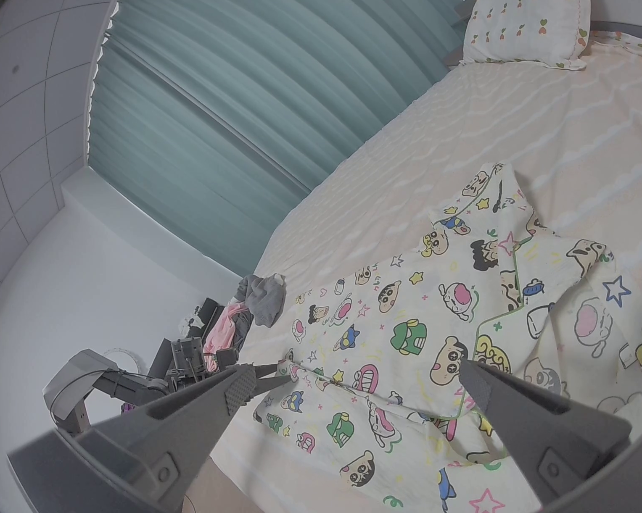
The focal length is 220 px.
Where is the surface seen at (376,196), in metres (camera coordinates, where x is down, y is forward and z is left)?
(-0.162, 0.561, -0.147)

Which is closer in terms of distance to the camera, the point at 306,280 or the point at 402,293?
the point at 402,293

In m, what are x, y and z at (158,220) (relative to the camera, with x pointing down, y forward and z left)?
(-0.425, 2.323, 1.973)

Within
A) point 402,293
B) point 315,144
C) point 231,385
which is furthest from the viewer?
point 315,144

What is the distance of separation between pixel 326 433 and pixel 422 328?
0.620 ft

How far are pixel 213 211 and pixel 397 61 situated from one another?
6.559 feet

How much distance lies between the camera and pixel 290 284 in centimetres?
71.4

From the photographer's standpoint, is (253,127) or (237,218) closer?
(253,127)

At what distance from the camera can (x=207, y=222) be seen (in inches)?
87.32

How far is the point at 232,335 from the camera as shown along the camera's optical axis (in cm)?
79.3

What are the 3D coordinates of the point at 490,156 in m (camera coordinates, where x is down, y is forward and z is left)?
(-0.174, 0.283, -0.282)

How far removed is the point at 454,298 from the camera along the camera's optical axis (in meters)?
0.222

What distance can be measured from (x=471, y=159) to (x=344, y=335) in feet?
1.272

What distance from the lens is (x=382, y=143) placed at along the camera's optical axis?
2.696 feet

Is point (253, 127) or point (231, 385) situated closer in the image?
point (231, 385)

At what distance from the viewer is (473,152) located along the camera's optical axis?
0.323 m

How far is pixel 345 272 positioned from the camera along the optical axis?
1.519ft

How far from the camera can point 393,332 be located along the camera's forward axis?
0.872 feet

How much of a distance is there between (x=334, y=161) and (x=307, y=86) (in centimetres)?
55.0

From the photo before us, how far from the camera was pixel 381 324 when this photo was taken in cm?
29.4

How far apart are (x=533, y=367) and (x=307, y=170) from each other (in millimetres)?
1708

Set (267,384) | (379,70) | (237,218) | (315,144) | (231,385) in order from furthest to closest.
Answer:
(237,218)
(315,144)
(379,70)
(267,384)
(231,385)
